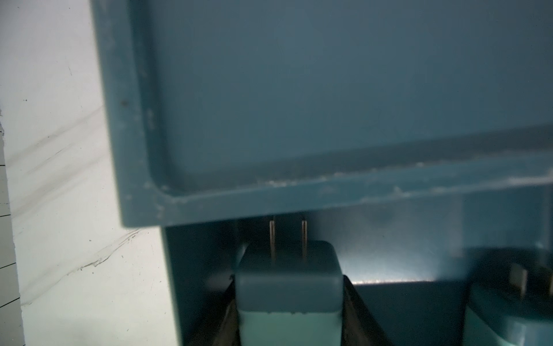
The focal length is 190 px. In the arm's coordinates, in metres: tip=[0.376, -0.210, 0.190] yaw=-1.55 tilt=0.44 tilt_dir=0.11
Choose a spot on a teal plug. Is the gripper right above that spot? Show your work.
Teal plug: pixel (287, 269)
Spot straight below the gripper: (284, 283)
Error right in the picture ≈ 0.002 m
Error up in the picture ≈ 0.019 m
Picture right, in the arm's axes = (cos(yaw), sin(yaw)) = (cos(-1.55), sin(-1.55)) = (0.021, -1.000)
Picture up, in the arm's axes = (-sin(yaw), cos(yaw)) = (1.000, 0.021)
Move = error right × picture right + error up × picture up = 0.002 × (0.021, -1.000) + 0.019 × (1.000, 0.021) = (0.019, -0.002) m
Goal = tip + move = (0.376, -0.210) + (0.019, -0.002) = (0.395, -0.212) m
Distance to move = √(0.019² + (-0.002)²) = 0.019 m
Lined up (within 0.02 m)? 0.019 < 0.02, so yes
